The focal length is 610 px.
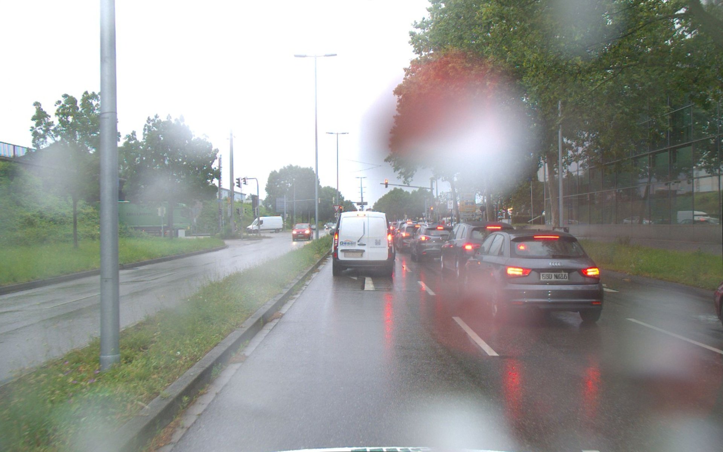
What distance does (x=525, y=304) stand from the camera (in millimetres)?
9195

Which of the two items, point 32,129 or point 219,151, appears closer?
point 32,129

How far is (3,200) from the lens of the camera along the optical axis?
34173 mm

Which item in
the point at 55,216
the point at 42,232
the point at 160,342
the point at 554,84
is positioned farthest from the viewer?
the point at 55,216

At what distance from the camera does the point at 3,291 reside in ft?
53.1

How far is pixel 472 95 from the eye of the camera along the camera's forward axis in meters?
29.9

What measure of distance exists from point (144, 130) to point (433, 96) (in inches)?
931

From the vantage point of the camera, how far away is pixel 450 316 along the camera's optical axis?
981 cm

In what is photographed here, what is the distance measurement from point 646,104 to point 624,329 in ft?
75.9

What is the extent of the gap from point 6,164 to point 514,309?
41010 millimetres

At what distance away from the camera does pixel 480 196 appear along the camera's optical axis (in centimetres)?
5551

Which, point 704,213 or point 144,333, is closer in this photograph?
point 144,333

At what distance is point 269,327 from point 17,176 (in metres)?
38.7

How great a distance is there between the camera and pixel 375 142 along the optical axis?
55.6 feet

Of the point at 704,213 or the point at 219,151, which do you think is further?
the point at 219,151

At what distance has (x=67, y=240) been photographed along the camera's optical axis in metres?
33.6

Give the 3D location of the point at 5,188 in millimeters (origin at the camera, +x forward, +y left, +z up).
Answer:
(35143, 20942, 1842)

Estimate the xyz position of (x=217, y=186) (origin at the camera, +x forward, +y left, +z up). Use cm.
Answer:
(4289, 1059, 242)

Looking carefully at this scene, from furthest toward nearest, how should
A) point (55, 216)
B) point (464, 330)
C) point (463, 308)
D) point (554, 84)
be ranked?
point (55, 216) > point (554, 84) > point (463, 308) > point (464, 330)

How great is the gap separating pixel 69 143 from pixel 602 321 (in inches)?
1022

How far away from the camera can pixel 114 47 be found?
18.8 ft

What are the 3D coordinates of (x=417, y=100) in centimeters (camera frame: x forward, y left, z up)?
(3071, -251, 584)

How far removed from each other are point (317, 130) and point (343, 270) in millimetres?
17583
